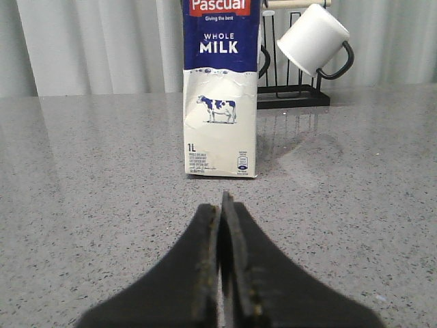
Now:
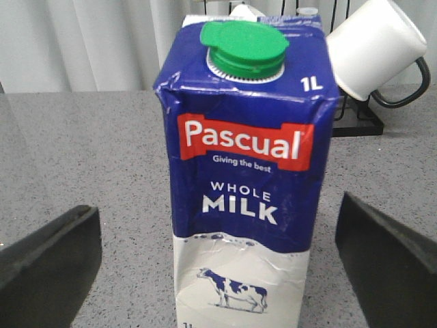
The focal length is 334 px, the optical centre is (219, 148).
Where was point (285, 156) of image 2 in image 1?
[239, 7]
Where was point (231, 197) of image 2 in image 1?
[214, 42]
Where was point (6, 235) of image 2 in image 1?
[57, 148]
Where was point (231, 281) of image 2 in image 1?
[216, 101]
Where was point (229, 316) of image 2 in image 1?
[215, 129]
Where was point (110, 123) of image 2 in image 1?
[126, 105]
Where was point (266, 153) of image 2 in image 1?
[230, 7]
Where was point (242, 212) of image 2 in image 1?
[220, 51]
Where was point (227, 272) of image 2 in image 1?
[213, 96]
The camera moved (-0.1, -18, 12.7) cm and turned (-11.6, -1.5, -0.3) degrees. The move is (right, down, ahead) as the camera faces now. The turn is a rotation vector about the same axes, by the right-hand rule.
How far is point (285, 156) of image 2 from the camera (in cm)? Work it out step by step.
In image 1: (239, 7)
Lens distortion: small
Corrected for the turn = (239, 7) rotated by (11.6, 1.5, 0.3) degrees = (252, -82)
Disparity in y = -82 − 156 = -238 px
Pixels from centre = -82 − 148 = -230 px
Depth = (focal length × move down − pixels from centre × move ahead) ÷ disparity = (334 × (-18) − (-230) × 12.7) ÷ (-238) = (-6012 − (-2921)) ÷ (-238) = -3091 ÷ (-238) = 13.0 cm
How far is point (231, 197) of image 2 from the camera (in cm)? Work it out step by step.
In image 1: (214, 42)
Lens distortion: small
Corrected for the turn = (214, 42) rotated by (11.6, 1.5, 0.3) degrees = (224, -39)
Disparity in y = -39 − 197 = -236 px
Pixels from centre = -39 − 148 = -187 px
Depth = (focal length × move down − pixels from centre × move ahead) ÷ disparity = (334 × (-18) − (-187) × 12.7) ÷ (-236) = (-6012 − (-2374.9)) ÷ (-236) = -3637.1 ÷ (-236) = 15.4 cm
